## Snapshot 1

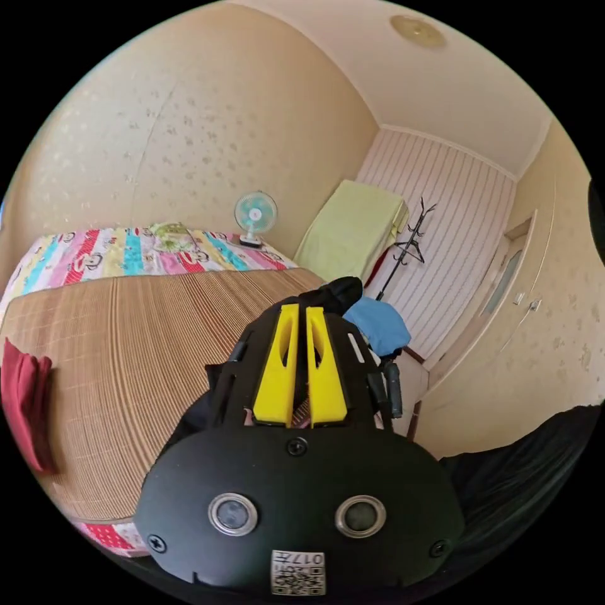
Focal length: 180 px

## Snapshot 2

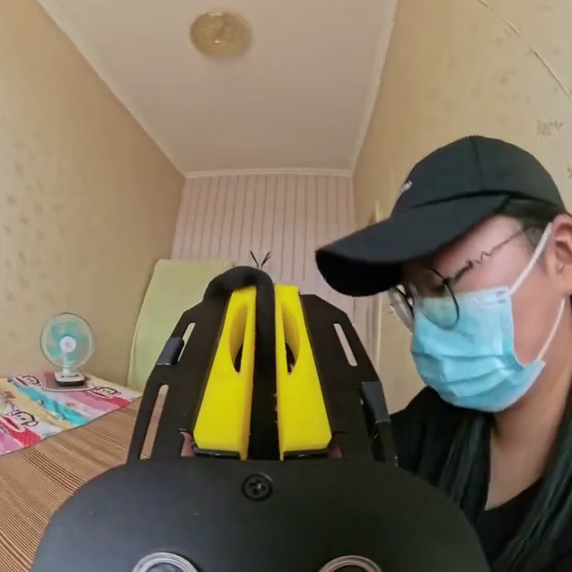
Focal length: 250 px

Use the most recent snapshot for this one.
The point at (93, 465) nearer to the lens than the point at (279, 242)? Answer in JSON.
{"result": true}
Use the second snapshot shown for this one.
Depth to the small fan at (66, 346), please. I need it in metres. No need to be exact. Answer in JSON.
{"result_m": 1.1}
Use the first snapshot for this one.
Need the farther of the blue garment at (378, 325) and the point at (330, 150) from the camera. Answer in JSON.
{"result": "point at (330, 150)"}
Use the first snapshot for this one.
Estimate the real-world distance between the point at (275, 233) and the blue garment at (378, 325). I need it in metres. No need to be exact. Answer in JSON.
{"result_m": 1.5}
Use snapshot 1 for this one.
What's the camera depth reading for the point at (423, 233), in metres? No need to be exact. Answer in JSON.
{"result_m": 1.7}
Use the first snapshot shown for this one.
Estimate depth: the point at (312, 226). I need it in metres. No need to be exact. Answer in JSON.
{"result_m": 2.0}
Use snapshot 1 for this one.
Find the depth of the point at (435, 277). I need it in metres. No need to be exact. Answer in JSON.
{"result_m": 1.8}
